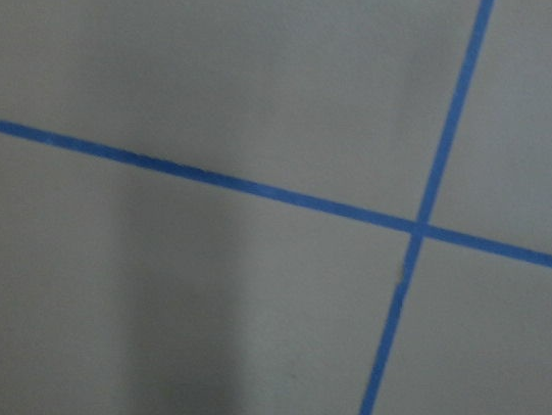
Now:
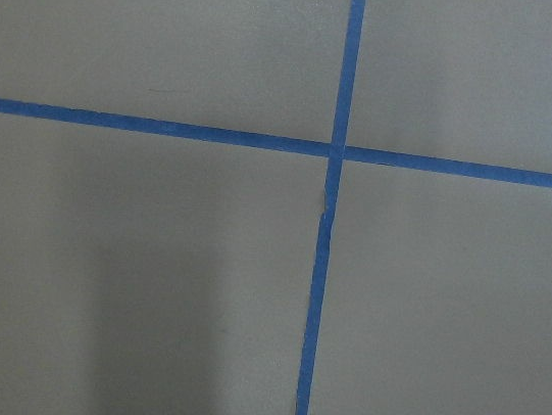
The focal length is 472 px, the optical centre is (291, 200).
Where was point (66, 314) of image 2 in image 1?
[87, 297]
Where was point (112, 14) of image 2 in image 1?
[156, 0]
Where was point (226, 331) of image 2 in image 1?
[241, 330]
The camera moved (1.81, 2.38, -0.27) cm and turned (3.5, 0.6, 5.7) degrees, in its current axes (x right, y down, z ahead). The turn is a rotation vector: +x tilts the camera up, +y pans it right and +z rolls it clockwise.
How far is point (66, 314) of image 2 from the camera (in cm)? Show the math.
Match in image 1: (87, 297)
Lens distortion: small
Without the rotation = (87, 297) rotated by (-3.5, -0.6, -5.7) degrees = (90, 349)
Shift in y = 349 − 314 = 35 px
Pixels from centre = 349 − 200 = 149 px
Depth = (focal length × move down − pixels from centre × move ahead) / shift = (472 × 2.38 − 149 × (-0.27)) / 35 = (1123.36 − (-40.23)) / 35 = 1163.59 / 35 = 33.2 cm
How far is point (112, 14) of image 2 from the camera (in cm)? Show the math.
Match in image 1: (156, 0)
Lens distortion: small
Without the rotation = (156, 0) rotated by (-3.5, -0.6, -5.7) degrees = (136, 47)
Shift in y = 47 − 14 = 33 px
Pixels from centre = 47 − 200 = -153 px
Depth = (focal length × move down − pixels from centre × move ahead) / shift = (472 × 2.38 − (-153) × (-0.27)) / 33 = (1123.36 − 41.31) / 33 = 1082.05 / 33 = 32.8 cm
